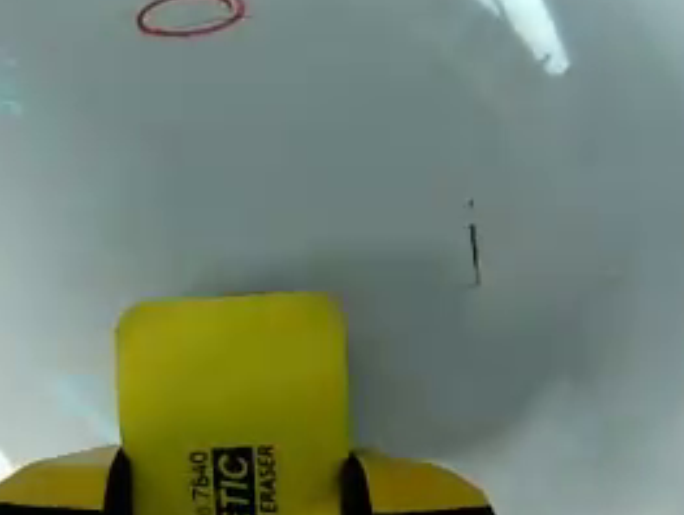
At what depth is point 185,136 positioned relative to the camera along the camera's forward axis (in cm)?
14.4

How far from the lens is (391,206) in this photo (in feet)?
0.493

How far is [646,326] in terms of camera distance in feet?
0.523

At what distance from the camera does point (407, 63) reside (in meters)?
0.159

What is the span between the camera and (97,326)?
13.1 cm

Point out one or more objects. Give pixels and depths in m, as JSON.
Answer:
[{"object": "eraser", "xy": [230, 378], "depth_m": 0.101}]

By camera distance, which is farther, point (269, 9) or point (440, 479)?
point (269, 9)

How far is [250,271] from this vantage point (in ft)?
0.461

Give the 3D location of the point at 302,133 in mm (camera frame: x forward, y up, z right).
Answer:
(149, 34, -10)

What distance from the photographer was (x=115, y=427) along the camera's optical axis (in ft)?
0.419

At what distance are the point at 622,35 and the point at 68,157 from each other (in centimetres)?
19.9

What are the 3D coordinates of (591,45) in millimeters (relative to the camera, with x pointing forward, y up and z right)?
(175, 73, 94)

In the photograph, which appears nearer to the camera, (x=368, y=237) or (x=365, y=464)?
(x=365, y=464)

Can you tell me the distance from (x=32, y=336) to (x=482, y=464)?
0.127m

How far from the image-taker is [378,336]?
0.144 metres

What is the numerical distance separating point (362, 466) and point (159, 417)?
1.54 inches

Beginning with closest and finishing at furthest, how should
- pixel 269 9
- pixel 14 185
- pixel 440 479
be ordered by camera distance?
1. pixel 440 479
2. pixel 14 185
3. pixel 269 9

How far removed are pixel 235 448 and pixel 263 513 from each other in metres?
0.014
